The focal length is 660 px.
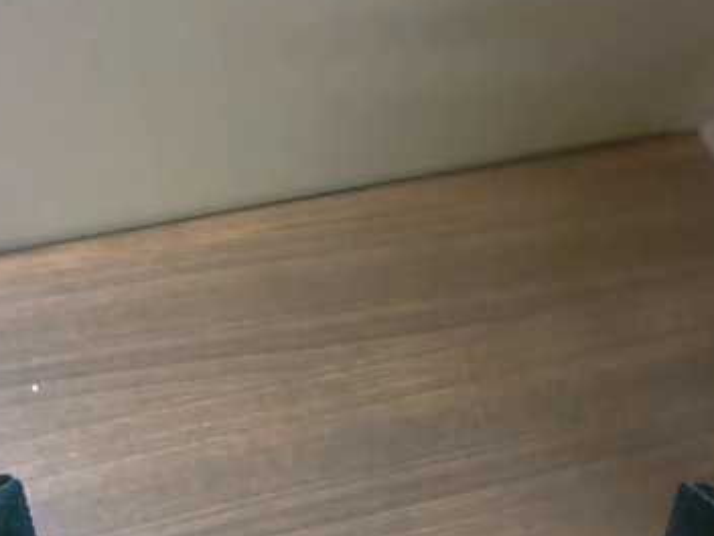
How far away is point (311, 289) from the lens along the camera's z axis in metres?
0.503

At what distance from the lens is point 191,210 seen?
0.506 m

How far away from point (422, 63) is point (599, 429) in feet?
0.956

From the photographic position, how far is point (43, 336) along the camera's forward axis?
456 millimetres

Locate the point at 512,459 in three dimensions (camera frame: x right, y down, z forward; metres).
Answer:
(0.110, 0.135, 0.465)

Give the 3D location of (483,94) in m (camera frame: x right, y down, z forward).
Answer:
(0.094, -0.128, 0.486)

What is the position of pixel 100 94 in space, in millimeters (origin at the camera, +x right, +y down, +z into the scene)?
(-146, -99, 374)

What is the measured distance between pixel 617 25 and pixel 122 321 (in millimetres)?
407

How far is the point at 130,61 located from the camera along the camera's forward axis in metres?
0.359

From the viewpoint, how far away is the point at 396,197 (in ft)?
1.815

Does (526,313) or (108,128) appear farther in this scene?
(526,313)

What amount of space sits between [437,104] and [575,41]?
105 millimetres

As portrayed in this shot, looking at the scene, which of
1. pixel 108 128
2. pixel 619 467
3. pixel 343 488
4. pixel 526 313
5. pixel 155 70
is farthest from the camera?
pixel 526 313

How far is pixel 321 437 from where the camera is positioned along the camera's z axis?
1.485 ft

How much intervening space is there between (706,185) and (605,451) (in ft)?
0.938

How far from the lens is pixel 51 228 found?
47.3cm

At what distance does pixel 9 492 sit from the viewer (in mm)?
88

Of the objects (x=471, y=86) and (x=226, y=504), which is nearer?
(x=226, y=504)

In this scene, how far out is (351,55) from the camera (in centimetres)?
40.9

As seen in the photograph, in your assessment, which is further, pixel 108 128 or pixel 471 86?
pixel 471 86

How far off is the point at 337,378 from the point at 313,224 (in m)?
0.129

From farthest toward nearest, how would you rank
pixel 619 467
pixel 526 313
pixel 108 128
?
1. pixel 526 313
2. pixel 619 467
3. pixel 108 128

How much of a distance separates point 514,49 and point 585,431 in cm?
27.7
